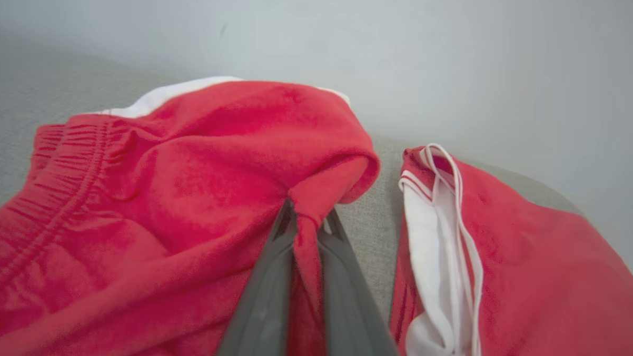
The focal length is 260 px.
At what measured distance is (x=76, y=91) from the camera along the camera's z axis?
21.7cm

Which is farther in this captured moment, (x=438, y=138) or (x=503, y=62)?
(x=438, y=138)

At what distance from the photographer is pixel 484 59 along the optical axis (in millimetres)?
342

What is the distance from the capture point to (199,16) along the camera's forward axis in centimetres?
37.4

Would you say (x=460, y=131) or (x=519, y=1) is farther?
(x=460, y=131)

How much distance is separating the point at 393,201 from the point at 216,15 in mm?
360

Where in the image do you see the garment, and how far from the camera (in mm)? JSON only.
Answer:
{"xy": [201, 164], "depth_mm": 151}

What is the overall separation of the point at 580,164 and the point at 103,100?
636mm

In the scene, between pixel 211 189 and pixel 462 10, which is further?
pixel 462 10

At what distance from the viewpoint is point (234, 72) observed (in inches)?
16.39

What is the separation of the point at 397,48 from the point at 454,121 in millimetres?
144

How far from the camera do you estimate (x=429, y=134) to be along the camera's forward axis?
42.4 centimetres

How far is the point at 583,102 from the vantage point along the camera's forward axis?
346mm

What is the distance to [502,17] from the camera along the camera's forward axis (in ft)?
1.015

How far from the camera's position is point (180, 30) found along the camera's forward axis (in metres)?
0.388

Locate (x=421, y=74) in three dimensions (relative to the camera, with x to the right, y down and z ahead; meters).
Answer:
(0.147, -0.145, 0.370)

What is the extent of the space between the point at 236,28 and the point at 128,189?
312 millimetres

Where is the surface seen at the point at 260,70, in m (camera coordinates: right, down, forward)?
(-0.086, -0.165, 0.407)
